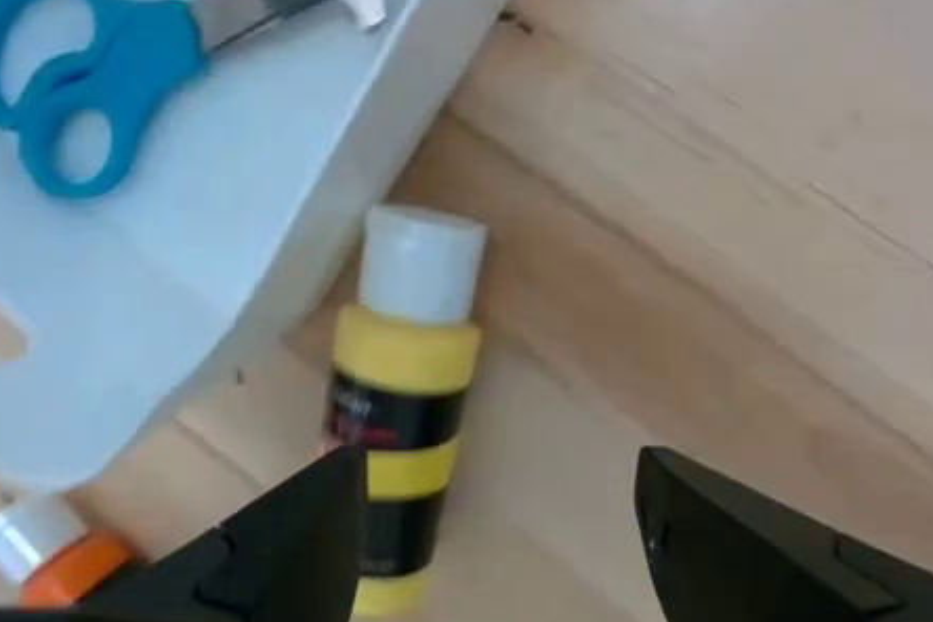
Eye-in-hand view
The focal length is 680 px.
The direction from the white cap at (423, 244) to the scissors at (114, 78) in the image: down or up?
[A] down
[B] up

[B] up

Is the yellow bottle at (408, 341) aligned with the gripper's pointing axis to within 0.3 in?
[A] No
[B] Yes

[A] No

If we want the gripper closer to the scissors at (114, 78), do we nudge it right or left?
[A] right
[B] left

[B] left

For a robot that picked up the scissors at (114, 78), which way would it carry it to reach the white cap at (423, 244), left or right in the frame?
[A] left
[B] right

[B] right

